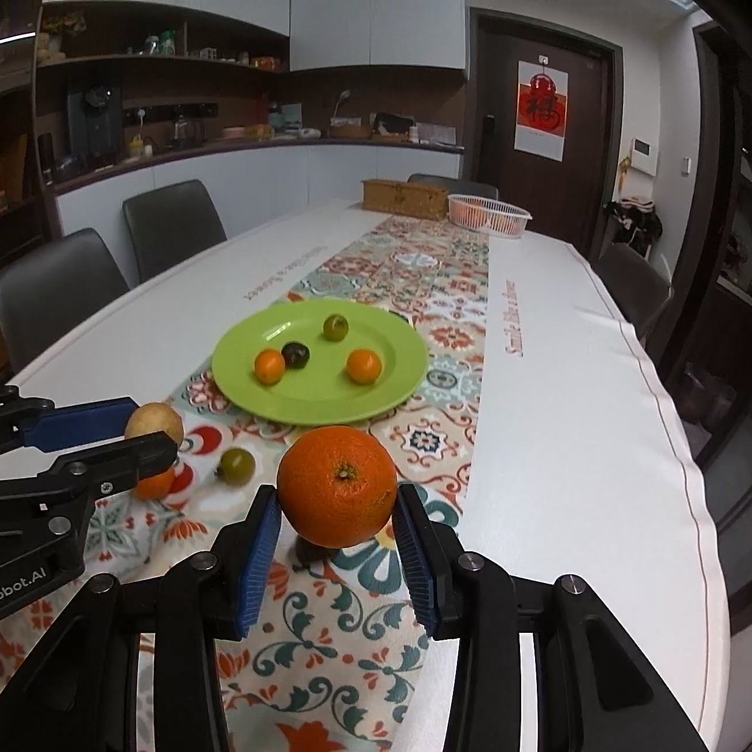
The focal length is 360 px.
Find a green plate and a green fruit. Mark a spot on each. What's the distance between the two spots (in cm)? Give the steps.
Green plate: at (313, 395), depth ≈ 32.6 cm
Green fruit: at (236, 463), depth ≈ 24.3 cm
Difference across the image ≈ 7.0 cm
Depth difference = 32.6 − 24.3 = 8.3 cm
Straight-line distance = √(difference across the image² + depth difference²) = √(7.0² + 8.3²) = 10.9 cm
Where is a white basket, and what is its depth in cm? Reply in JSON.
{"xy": [474, 212], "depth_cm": 85.4}
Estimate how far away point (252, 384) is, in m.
0.328
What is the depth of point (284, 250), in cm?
68.0
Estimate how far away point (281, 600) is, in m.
0.190
